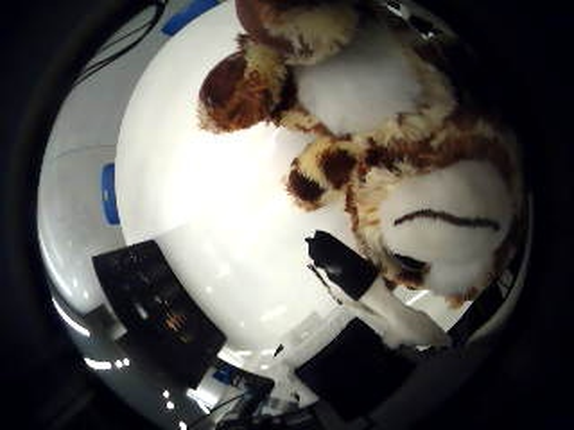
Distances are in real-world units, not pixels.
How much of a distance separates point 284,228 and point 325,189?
0.166 ft

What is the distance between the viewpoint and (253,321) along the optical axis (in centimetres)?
14.7

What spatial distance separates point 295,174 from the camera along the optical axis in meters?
0.07

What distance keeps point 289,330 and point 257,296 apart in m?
0.06

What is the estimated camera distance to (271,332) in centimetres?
14.3

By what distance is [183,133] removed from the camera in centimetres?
12.0

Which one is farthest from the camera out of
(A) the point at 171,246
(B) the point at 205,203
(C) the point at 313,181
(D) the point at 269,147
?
(A) the point at 171,246

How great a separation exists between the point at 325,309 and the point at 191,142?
0.716 feet

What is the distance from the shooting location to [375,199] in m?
0.03

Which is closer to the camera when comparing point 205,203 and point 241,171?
point 241,171

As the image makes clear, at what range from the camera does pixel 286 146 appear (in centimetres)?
8.9

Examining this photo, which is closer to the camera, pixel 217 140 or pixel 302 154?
pixel 302 154

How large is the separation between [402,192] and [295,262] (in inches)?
3.78

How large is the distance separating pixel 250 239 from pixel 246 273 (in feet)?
0.13

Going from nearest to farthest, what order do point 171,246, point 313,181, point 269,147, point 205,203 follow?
point 313,181 → point 269,147 → point 205,203 → point 171,246

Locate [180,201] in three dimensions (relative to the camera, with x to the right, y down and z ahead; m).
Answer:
(-0.128, -0.012, 0.142)

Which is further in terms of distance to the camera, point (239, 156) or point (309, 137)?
point (239, 156)

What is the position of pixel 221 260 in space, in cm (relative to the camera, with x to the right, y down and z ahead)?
(-6.9, 5.4, 13.6)

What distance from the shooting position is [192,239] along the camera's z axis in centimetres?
14.7

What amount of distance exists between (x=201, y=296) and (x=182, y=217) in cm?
13.5

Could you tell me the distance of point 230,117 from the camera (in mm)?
37

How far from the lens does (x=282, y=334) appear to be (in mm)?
137

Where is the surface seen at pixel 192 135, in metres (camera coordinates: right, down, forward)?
(-0.098, -0.082, 0.116)
